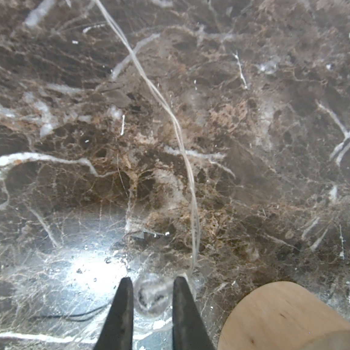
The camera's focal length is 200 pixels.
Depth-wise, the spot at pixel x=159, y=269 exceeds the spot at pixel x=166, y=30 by 2.2 cm.
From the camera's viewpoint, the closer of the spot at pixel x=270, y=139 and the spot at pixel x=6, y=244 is the spot at pixel x=6, y=244.
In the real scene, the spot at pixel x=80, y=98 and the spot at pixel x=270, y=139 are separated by 14.2 cm, point to point.
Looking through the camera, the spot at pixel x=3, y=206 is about 11.5 cm away.
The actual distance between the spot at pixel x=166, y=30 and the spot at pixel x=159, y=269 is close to 15.7 cm.
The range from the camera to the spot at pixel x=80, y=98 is 12.1 cm.
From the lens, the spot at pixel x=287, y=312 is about 16.3 cm away.
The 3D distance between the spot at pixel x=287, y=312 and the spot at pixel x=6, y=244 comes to 20.1 cm.
